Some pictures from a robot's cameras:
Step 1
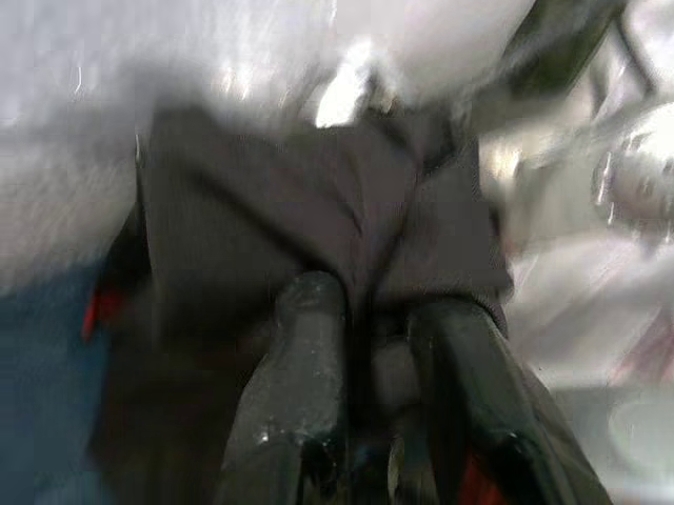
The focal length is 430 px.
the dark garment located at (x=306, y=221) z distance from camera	96 mm.
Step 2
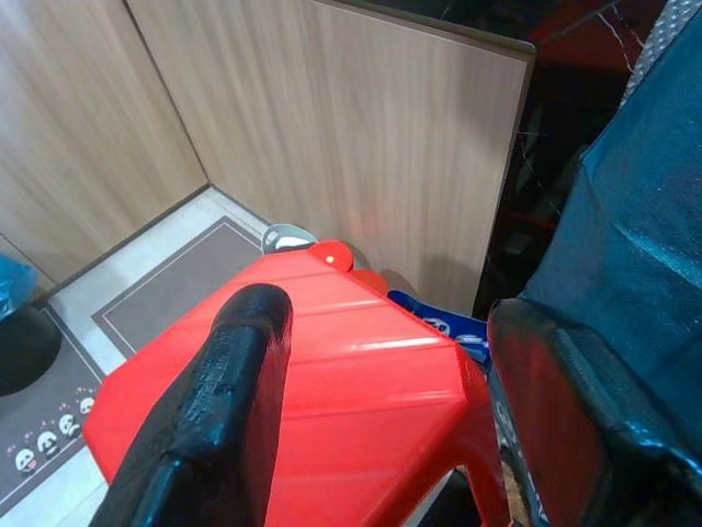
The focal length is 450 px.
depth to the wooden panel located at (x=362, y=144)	677 mm.
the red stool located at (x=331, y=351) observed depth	362 mm.
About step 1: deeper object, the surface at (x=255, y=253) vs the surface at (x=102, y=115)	The surface at (x=102, y=115).
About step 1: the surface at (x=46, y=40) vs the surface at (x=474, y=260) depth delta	43 mm.
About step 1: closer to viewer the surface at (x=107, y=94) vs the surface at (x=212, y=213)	The surface at (x=212, y=213).
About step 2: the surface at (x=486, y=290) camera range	685 mm.
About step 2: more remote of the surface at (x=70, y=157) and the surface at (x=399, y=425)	The surface at (x=70, y=157).
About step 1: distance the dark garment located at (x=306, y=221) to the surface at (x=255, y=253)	14 mm.
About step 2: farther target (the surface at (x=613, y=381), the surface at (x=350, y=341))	The surface at (x=350, y=341).
